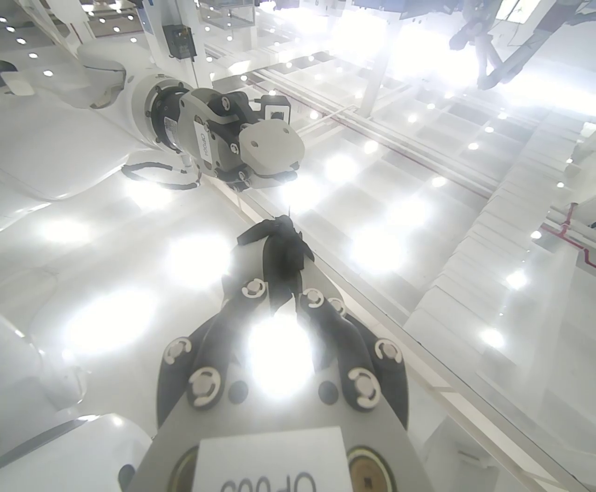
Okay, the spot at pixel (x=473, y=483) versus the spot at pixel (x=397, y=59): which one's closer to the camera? the spot at pixel (x=473, y=483)
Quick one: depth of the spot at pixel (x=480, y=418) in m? 4.35 meters
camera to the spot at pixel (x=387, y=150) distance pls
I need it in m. 6.35 meters
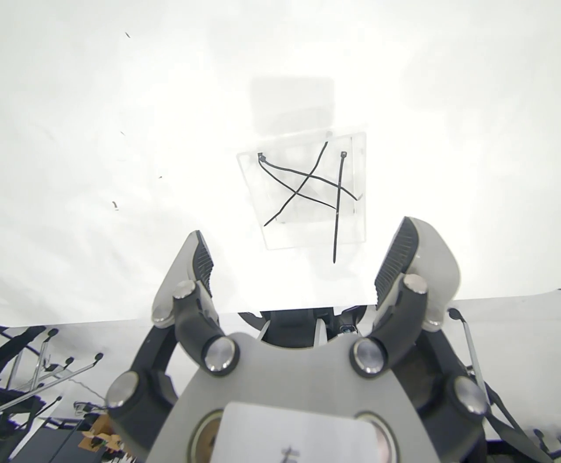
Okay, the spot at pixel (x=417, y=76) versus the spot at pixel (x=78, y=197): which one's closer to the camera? the spot at pixel (x=417, y=76)
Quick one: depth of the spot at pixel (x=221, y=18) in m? 0.14 meters
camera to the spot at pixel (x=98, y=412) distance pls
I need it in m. 2.81 meters
